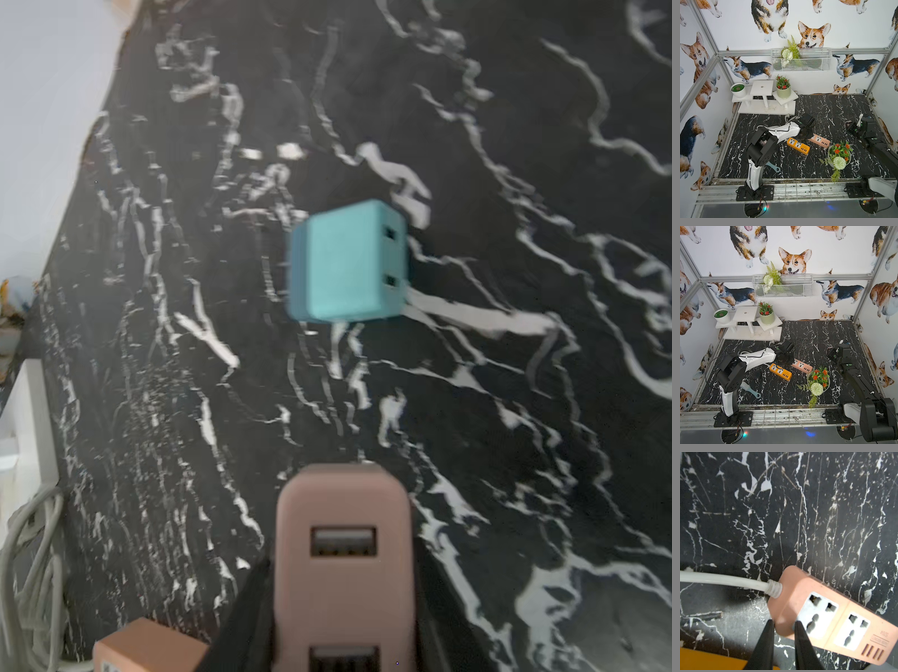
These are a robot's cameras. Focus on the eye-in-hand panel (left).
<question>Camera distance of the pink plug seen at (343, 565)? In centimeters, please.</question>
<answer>7.1cm</answer>
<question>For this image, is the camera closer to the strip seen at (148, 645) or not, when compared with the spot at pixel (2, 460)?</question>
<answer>yes</answer>
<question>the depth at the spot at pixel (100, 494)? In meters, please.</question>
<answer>0.344m</answer>
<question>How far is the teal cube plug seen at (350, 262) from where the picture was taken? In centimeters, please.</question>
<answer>14.9cm</answer>
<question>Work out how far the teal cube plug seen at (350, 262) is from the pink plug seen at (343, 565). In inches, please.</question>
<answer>4.1in</answer>
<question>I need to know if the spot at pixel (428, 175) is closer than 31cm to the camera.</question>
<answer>yes</answer>
